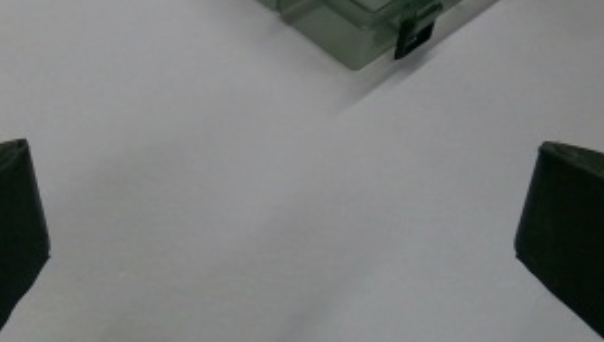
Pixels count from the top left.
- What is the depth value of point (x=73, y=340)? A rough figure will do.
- Looks like 7 in.
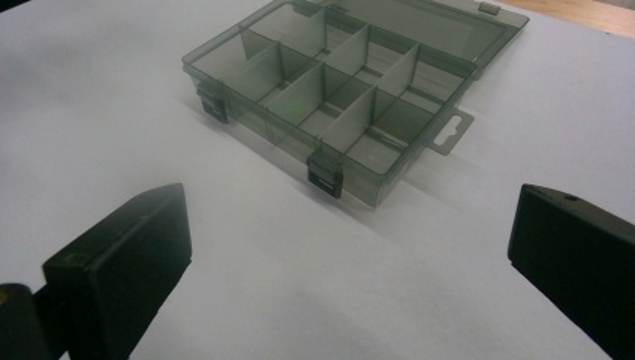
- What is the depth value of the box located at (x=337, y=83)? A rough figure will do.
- Looks like 10 in.
